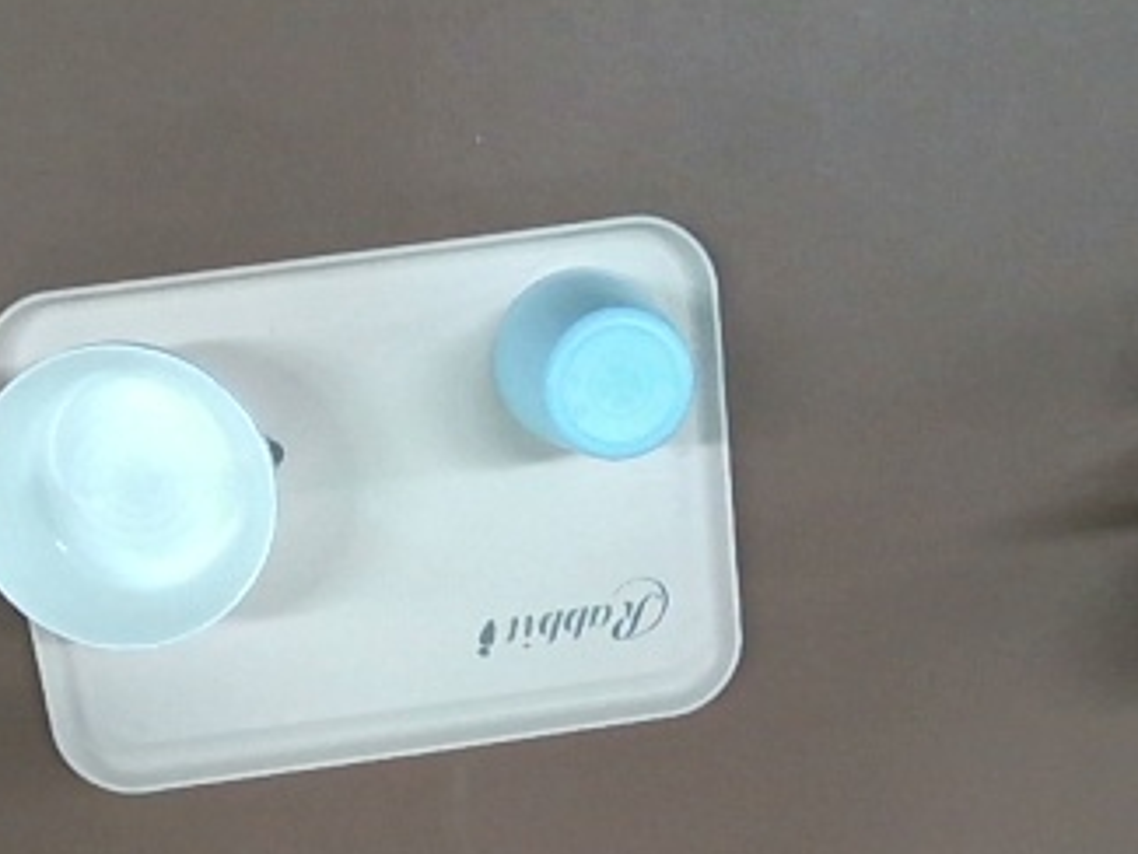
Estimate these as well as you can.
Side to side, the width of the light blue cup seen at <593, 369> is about 0.061 metres.
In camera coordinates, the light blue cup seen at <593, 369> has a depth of 0.489 metres.
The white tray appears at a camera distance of 0.599 metres.
